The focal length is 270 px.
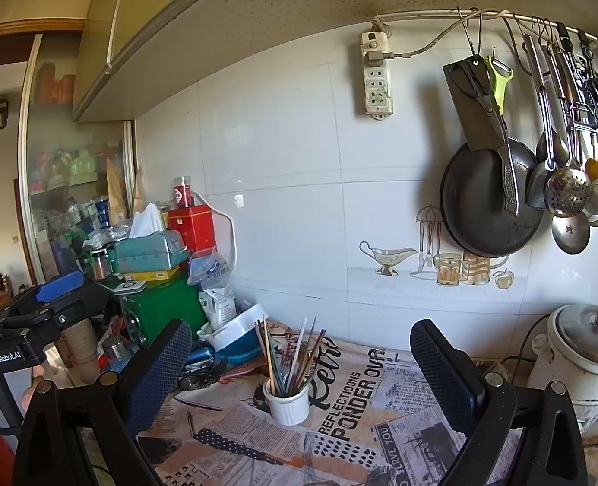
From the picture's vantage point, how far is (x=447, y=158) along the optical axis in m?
0.455

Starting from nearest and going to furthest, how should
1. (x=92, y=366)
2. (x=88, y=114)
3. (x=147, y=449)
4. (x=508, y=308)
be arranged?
(x=147, y=449) → (x=508, y=308) → (x=92, y=366) → (x=88, y=114)

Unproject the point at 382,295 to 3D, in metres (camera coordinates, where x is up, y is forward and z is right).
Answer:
(-0.123, 0.600, 0.197)

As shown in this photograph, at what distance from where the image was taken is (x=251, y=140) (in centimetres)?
66.2

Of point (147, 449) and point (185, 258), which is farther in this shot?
point (185, 258)

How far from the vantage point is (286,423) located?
1.511ft

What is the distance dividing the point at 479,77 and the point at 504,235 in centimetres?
28.7

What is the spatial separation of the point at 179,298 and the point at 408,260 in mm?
581

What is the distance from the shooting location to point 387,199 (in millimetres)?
541

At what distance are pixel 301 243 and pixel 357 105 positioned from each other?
360mm

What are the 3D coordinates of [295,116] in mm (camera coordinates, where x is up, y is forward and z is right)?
(300, 587, -9)

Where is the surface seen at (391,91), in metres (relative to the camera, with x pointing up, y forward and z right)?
(0.311, 0.460, 0.190)

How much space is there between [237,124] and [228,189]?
0.624 ft

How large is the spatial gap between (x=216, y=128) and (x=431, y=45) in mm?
605

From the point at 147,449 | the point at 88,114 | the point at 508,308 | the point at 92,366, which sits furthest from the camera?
the point at 88,114

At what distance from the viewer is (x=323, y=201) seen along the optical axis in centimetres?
61.2

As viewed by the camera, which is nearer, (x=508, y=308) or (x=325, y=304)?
(x=508, y=308)

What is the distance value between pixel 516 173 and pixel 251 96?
0.635m

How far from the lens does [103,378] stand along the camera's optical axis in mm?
66

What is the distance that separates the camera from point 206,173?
0.766 m

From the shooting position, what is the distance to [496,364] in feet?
1.486

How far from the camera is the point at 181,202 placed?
75.9 cm

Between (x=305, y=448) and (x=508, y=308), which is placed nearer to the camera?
(x=305, y=448)
